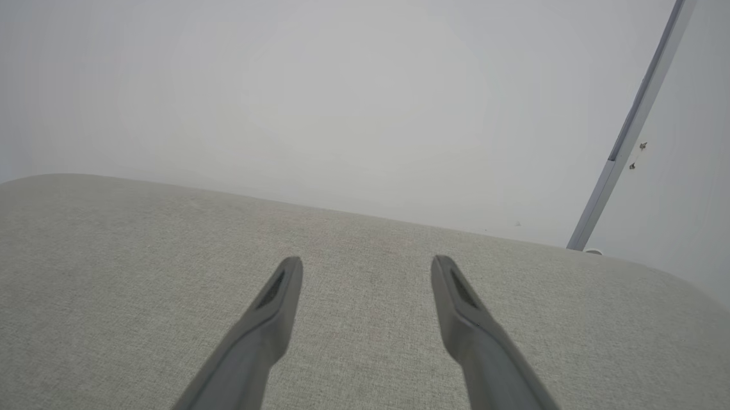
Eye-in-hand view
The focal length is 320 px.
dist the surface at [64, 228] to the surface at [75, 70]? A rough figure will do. About 427 millimetres
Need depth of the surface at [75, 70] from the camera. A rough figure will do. About 584 millimetres
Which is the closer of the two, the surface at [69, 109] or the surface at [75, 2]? The surface at [75, 2]
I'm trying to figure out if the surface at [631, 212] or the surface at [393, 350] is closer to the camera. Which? The surface at [393, 350]
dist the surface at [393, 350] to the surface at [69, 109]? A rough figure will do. About 802 millimetres
